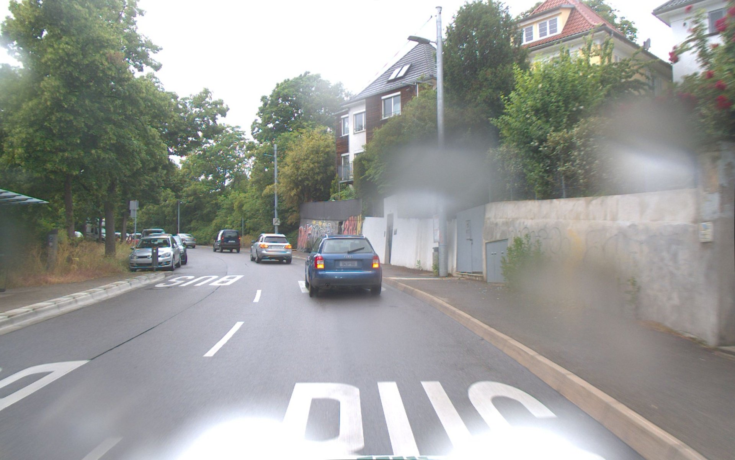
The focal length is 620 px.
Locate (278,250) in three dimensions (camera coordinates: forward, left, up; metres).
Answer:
(30.59, 4.69, -1.15)

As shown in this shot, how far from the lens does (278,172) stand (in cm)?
5553

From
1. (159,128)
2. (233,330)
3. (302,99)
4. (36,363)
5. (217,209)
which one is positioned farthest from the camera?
(217,209)

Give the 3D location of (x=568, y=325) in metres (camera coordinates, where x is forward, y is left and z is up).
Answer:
(9.12, -2.88, -1.39)

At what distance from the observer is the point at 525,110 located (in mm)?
14037

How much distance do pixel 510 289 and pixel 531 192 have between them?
2.28m

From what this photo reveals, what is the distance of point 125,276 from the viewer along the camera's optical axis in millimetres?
20623

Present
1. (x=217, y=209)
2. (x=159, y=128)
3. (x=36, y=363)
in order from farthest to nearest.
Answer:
1. (x=217, y=209)
2. (x=159, y=128)
3. (x=36, y=363)

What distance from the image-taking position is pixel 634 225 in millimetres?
9637

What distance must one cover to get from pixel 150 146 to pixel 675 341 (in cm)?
2094

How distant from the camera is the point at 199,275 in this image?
22.2 metres

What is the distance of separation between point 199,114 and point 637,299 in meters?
24.8

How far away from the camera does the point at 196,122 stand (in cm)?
2982

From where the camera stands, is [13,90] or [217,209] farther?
[217,209]

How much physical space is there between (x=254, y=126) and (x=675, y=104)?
203 feet

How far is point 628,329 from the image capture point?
28.1ft

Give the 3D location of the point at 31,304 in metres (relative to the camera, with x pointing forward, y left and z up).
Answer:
(12.90, 7.14, -1.56)

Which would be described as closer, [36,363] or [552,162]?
[36,363]

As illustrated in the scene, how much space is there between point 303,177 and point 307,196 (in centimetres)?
148

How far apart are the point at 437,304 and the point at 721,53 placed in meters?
6.53

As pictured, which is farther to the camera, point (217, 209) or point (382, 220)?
point (217, 209)

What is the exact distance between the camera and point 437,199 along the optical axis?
20556 millimetres

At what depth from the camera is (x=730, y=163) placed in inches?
298
